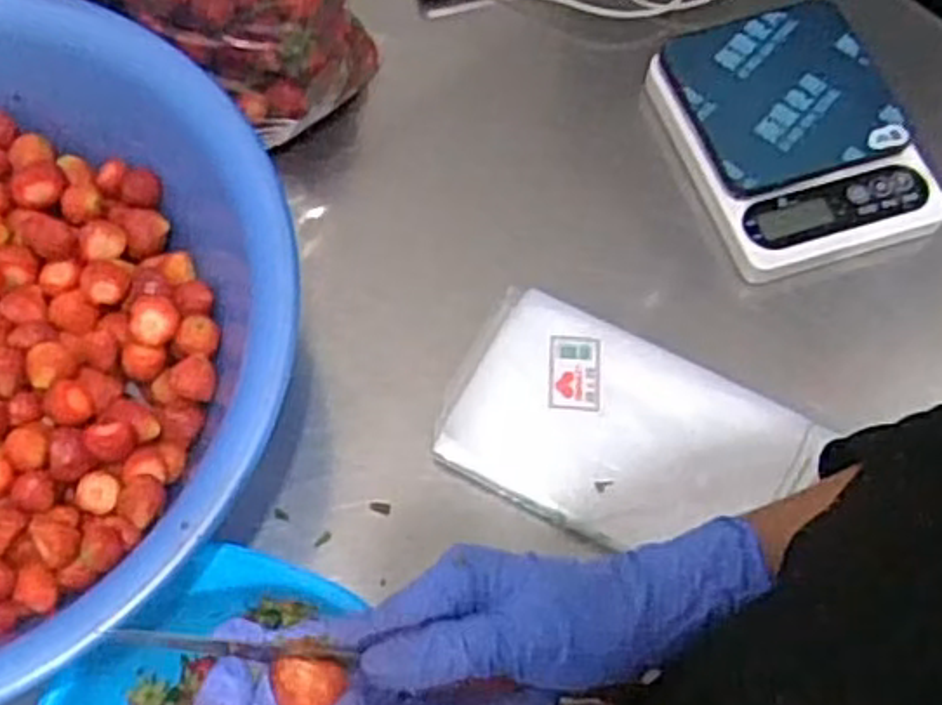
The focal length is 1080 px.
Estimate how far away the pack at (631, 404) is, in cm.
61.8
